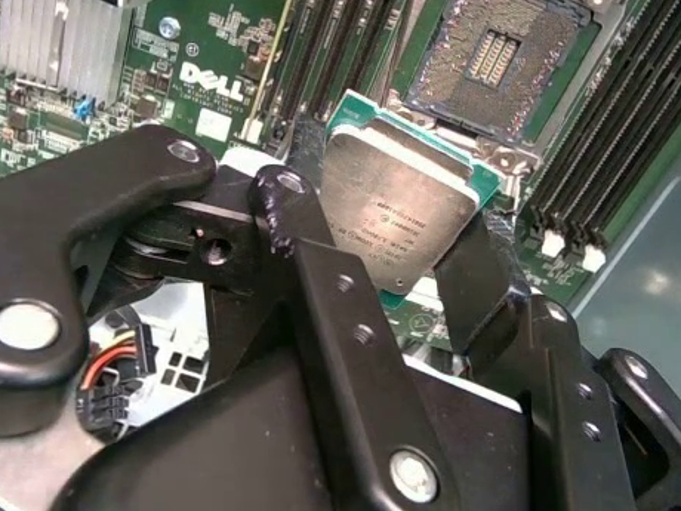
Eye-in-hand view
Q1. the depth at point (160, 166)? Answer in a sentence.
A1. The distance from the camera to point (160, 166) is 9.9 cm.

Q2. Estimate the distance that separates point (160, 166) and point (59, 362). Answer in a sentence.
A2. Going straight from point (160, 166) to point (59, 362) covers 4.6 cm.

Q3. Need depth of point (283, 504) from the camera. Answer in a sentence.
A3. Point (283, 504) has a depth from the camera of 6.3 cm.

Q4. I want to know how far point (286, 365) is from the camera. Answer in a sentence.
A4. Relative to the camera, point (286, 365) sits at a depth of 7.9 cm.

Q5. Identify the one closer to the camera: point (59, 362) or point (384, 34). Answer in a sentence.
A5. From the camera's viewpoint, the closer of point (59, 362) and point (384, 34) is point (59, 362).

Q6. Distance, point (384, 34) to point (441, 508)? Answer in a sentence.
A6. The straight-line distance between point (384, 34) and point (441, 508) is 19.2 cm.

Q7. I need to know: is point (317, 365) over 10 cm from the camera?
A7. No

